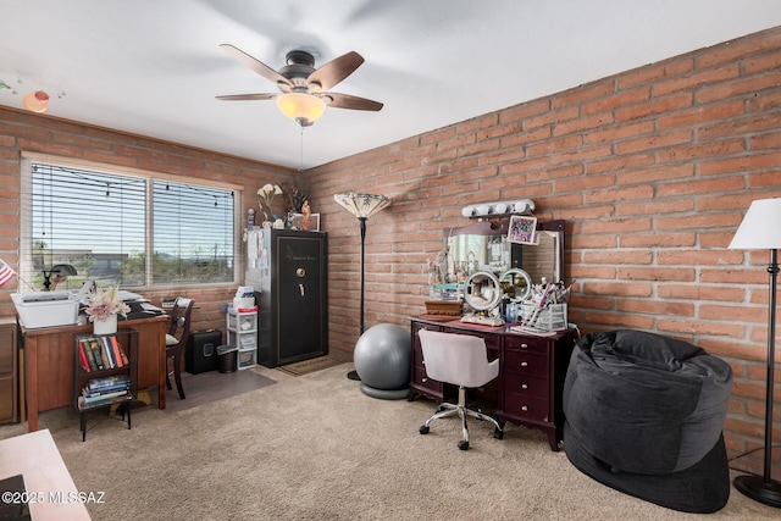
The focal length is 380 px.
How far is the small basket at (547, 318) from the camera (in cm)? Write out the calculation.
Opposite edges: (521, 316), (567, 316)
Real size ≈ 32.2 cm
Size in pixels = 567 - 521 = 46 px
Depth = focal length * real size / size in pixels = 380 * 32.2 / 46 = 266.0 cm
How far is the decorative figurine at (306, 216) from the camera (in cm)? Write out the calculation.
Opposite edges: (306, 200), (306, 230)
Real size ≈ 38.2 cm
Size in pixels = 230 - 200 = 30 px
Depth = focal length * real size / size in pixels = 380 * 38.2 / 30 = 483.9 cm
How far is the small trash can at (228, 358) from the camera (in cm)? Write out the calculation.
Opposite edges: (226, 344), (226, 373)
Real size ≈ 31.4 cm
Size in pixels = 373 - 344 = 29 px
Depth = focal length * real size / size in pixels = 380 * 31.4 / 29 = 411.4 cm
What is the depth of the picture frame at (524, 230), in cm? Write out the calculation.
Opposite edges: (507, 230), (536, 230)
Real size ≈ 22.7 cm
Size in pixels = 536 - 507 = 29 px
Depth = focal length * real size / size in pixels = 380 * 22.7 / 29 = 297.4 cm
